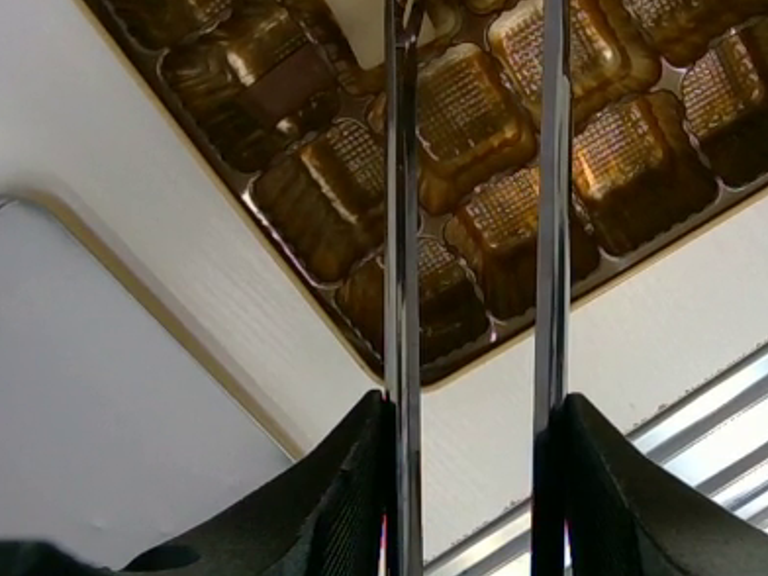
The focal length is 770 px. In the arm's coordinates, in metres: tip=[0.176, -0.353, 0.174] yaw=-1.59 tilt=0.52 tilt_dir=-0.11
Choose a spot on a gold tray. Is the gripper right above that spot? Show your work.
Gold tray: pixel (718, 96)
Spot straight below the gripper: (459, 250)
Gap right in the image ≈ 0.092 m
Gap up in the image ≈ 0.049 m
Image right, in the arm's axes = (cos(yaw), sin(yaw)) = (cos(-1.59), sin(-1.59)) = (-0.019, -1.000)
Image up, in the arm's axes = (-sin(yaw), cos(yaw)) = (1.000, -0.019)
Move = gap right × image right + gap up × image up = 0.092 × (-0.019, -1.000) + 0.049 × (1.000, -0.019) = (0.047, -0.093) m
Target = tip + move = (0.176, -0.353) + (0.047, -0.093) = (0.223, -0.446) m
Distance to move = √(0.047² + (-0.093)²) = 0.104 m
Lined up (within 0.02 m)? 0.104 ≥ 0.02, so no
